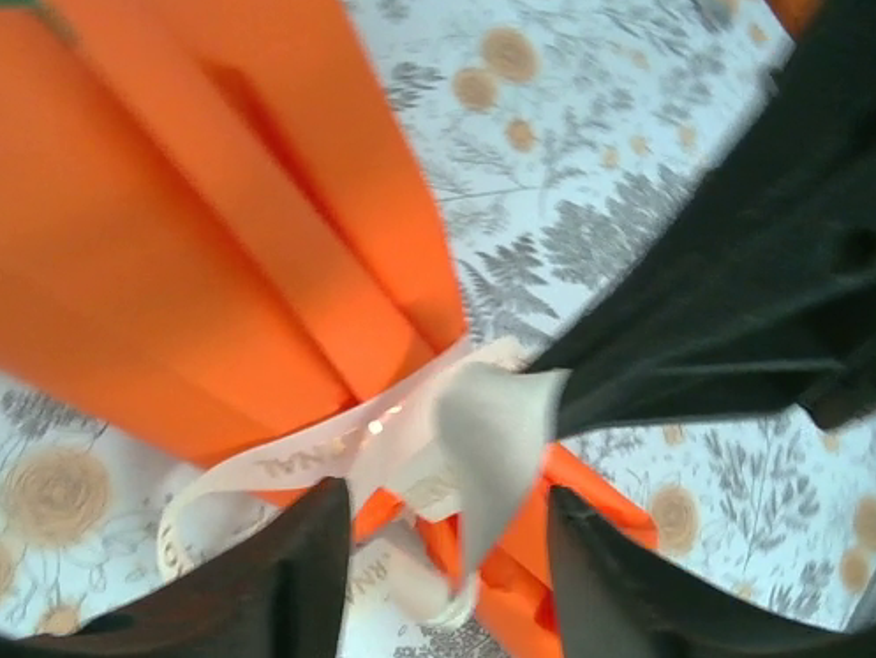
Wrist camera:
Question: Estimate how much forward motion is left before the fingertips come level with the paper at x=148, y=216.
Answer: about 11.0 cm

Question: Find the left/right offset of the paper at x=148, y=216 relative to the tips of the gripper.
Answer: left by 9.8 cm

